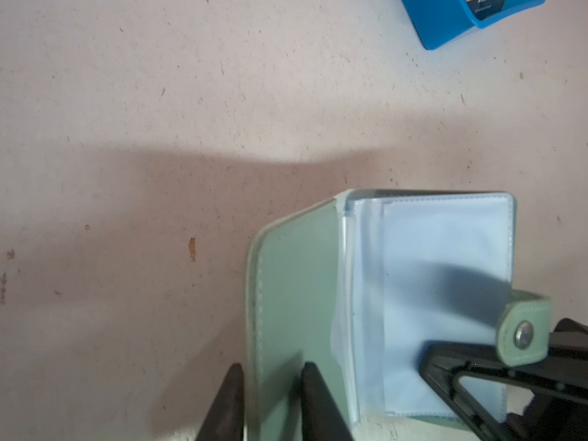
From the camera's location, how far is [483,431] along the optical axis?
5.68 inches

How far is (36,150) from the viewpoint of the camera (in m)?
0.115

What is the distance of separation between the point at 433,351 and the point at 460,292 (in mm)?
27

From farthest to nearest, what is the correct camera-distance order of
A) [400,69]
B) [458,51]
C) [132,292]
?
1. [458,51]
2. [400,69]
3. [132,292]

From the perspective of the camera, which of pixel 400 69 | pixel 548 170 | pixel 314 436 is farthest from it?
pixel 548 170

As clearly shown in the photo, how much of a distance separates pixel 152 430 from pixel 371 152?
0.584 ft

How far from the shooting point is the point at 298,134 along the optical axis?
17.6cm

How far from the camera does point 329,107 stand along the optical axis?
19.0cm

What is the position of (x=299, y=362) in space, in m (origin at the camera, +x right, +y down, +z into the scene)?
(0.001, 0.039, 0.095)

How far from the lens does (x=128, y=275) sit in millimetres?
126

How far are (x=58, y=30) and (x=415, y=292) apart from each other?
187 mm

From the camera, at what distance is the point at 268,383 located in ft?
0.266

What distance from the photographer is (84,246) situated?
0.119 m

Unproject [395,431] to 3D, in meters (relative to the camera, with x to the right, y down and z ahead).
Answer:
(0.056, 0.111, 0.184)

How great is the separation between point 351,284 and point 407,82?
163mm

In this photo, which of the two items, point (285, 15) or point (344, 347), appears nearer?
point (344, 347)

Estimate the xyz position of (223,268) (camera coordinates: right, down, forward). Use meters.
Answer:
(-0.034, 0.021, 0.146)

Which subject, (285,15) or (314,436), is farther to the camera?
(285,15)

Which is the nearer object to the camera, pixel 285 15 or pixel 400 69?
pixel 285 15

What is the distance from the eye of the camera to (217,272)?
0.473 ft

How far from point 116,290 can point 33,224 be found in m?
0.039

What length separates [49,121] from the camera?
0.118 m

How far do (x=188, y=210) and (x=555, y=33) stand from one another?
0.465 metres
